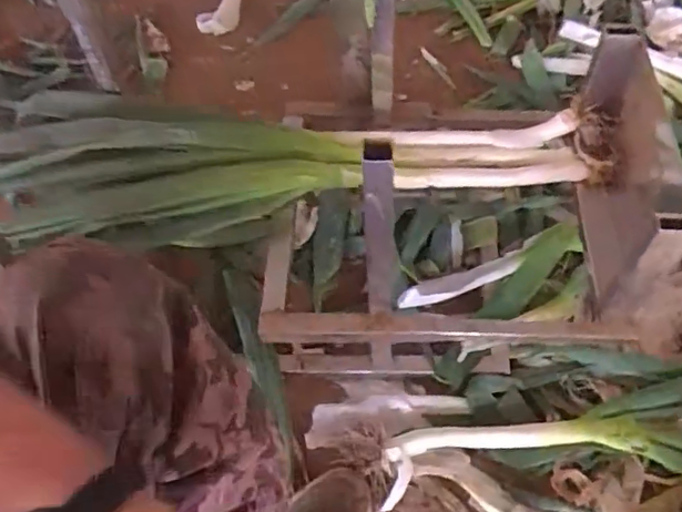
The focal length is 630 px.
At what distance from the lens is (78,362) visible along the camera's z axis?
1.362 ft

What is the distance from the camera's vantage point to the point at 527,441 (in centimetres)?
77.6

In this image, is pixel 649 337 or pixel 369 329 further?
pixel 649 337

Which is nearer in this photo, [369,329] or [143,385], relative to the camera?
[143,385]

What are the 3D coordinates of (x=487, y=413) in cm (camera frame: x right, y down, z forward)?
(19.5, 21.1, 81.5)

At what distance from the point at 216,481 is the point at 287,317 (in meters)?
0.260

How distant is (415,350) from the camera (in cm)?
86.1

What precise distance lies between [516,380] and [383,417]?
18.6 cm

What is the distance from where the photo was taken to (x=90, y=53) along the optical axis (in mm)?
831

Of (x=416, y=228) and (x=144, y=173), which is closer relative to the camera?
(x=144, y=173)

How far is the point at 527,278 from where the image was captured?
0.909m

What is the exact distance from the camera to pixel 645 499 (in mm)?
753

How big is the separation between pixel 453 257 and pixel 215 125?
1.304ft

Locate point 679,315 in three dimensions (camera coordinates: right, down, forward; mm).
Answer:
(502, 88, 890)

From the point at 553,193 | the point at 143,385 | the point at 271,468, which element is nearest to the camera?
the point at 143,385

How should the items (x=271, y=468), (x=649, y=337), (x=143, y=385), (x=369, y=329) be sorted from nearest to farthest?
(x=143, y=385) < (x=271, y=468) < (x=369, y=329) < (x=649, y=337)

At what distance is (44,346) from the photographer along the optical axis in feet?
1.356

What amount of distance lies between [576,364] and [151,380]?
2.018 ft

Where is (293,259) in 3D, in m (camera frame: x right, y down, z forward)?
(-0.073, 0.007, 0.988)

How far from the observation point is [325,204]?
1004 mm

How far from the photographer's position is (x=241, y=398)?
476 mm

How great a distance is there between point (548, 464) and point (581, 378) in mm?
134

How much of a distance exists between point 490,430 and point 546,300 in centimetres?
22.9
